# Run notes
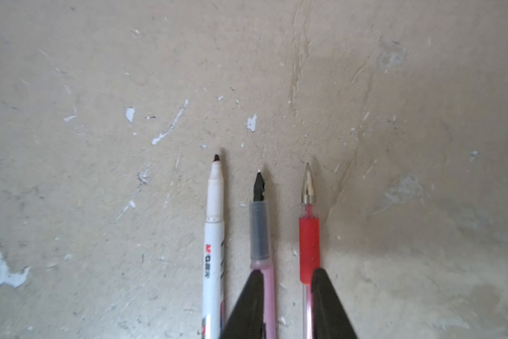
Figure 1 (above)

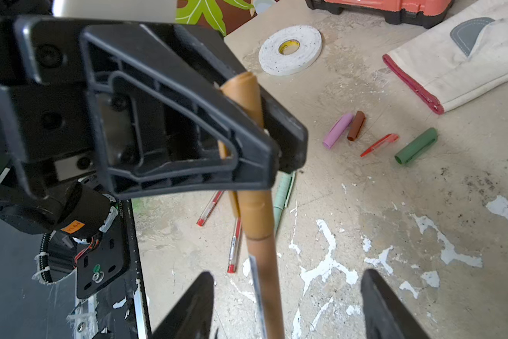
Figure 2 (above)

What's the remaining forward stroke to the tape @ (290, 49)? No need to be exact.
about 18 inches
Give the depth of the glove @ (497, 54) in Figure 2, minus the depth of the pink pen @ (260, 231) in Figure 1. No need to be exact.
8 inches
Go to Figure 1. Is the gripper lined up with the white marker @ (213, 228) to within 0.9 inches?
no
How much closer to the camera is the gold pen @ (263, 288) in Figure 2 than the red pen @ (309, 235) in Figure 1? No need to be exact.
1 inch
